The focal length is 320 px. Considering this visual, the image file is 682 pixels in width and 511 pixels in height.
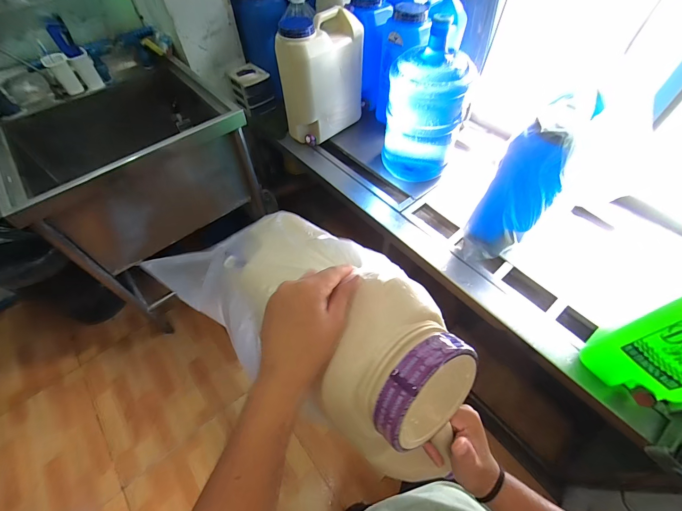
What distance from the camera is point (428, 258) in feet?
3.447

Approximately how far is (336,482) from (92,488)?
0.996m

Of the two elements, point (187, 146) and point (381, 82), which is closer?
point (187, 146)

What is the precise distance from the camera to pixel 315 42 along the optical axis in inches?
43.15

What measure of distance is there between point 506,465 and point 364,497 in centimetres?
60.1

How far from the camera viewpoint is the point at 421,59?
971 mm

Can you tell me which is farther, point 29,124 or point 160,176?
point 29,124

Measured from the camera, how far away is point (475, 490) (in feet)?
1.214

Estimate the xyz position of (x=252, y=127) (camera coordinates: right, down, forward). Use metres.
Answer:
(-0.479, -0.700, 1.730)

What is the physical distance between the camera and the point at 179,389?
1443 millimetres

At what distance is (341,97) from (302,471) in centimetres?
156.1

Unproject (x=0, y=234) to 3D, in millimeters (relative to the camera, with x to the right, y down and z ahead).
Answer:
(-1534, -95, 1433)

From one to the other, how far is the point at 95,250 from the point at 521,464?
186.9 cm

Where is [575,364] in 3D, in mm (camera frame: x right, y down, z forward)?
(625, 291, 846)

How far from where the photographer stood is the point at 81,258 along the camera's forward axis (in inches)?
44.40

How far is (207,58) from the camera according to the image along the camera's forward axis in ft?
4.775

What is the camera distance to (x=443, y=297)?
163.0 cm

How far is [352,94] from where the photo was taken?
1.354 metres

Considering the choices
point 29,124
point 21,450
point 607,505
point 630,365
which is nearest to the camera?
point 630,365

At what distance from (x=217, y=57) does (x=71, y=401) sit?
5.807ft

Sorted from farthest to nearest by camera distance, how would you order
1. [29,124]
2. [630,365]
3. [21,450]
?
1. [21,450]
2. [29,124]
3. [630,365]

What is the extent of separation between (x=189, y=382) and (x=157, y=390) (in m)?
0.146
